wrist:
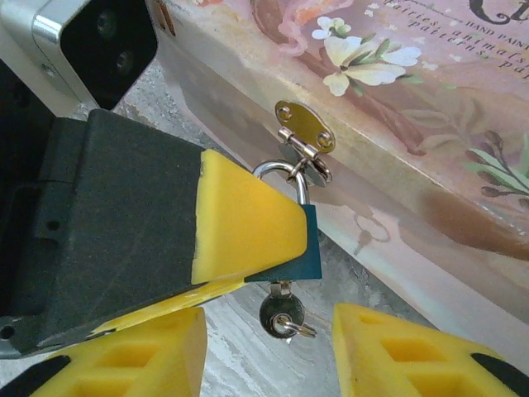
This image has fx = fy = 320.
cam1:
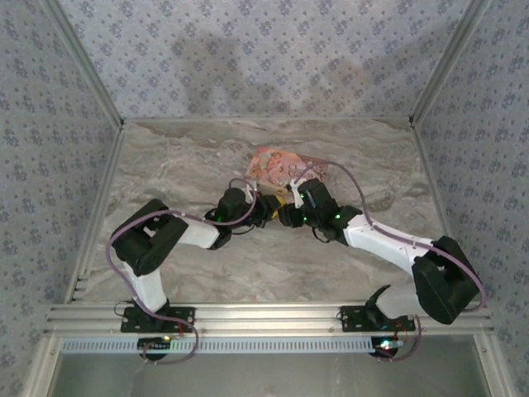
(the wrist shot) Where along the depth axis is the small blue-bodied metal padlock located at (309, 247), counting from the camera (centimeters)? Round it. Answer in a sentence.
That's 10 centimeters.
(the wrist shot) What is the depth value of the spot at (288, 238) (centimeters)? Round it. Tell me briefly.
About 10 centimeters from the camera.
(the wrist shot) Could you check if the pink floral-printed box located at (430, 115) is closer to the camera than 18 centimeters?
yes
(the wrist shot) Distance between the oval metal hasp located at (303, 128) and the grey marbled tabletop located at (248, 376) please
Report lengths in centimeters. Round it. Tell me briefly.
Estimated: 15 centimeters.
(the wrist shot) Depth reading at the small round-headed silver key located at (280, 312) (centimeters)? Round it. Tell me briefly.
10 centimeters.
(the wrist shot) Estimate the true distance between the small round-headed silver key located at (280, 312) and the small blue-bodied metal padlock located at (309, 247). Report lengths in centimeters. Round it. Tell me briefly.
Roughly 2 centimeters in a straight line.
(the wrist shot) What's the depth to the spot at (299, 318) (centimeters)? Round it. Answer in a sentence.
It's 10 centimeters away.
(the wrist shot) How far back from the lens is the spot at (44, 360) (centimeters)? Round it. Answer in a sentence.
The camera is 6 centimeters from the spot at (44, 360).
